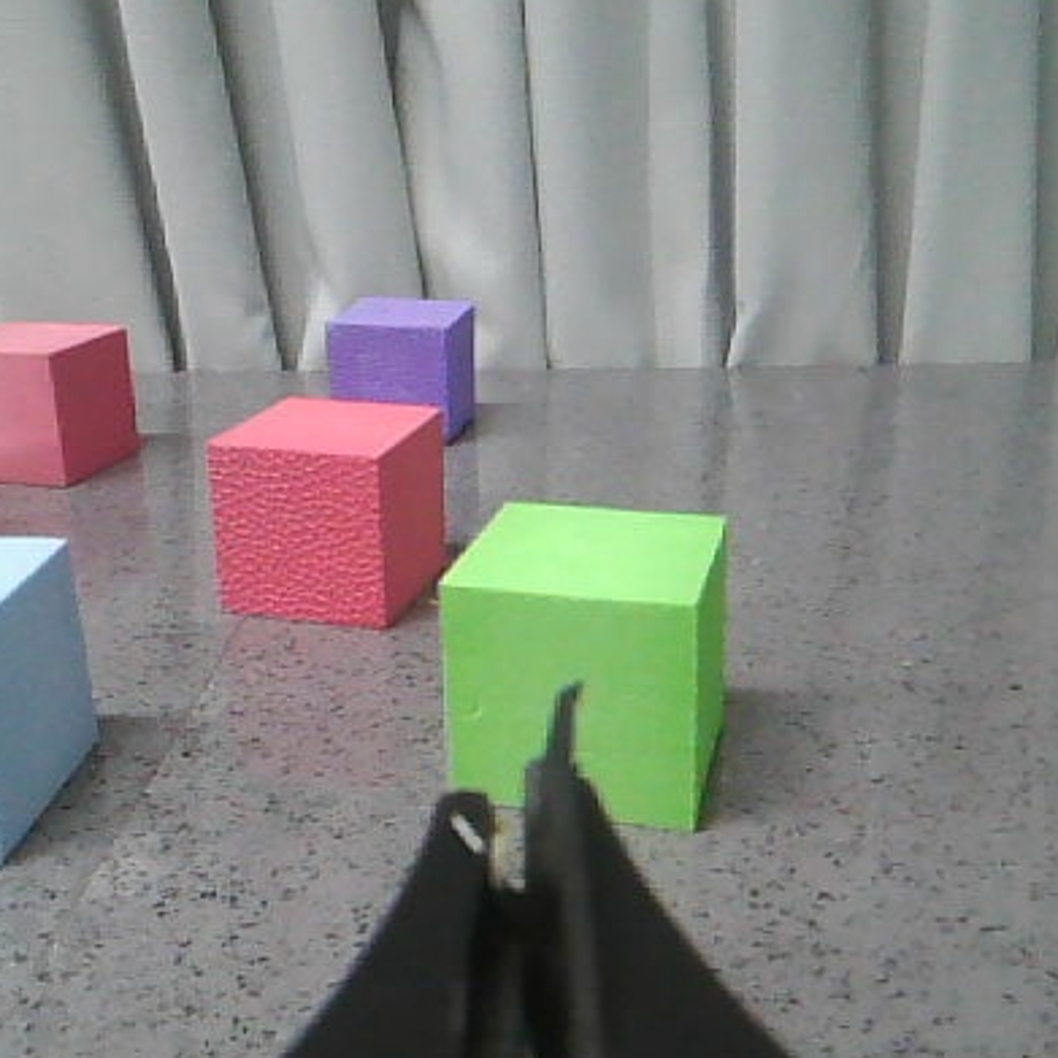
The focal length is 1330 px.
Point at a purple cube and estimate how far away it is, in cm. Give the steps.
Position in the image: (399, 350)
Edge pixels: (330, 366), (470, 370)
Span in pixels = √((470 - 330)² + (370 - 366)²) = 140 px
Actual span ≈ 6.7 cm
Depth = focal length × actual span / span in pixels = 1330 × 6.7 / 140 = 63.6 cm
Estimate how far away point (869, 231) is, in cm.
74.2
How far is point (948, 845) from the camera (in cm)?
31.1
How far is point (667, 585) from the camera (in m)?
0.309
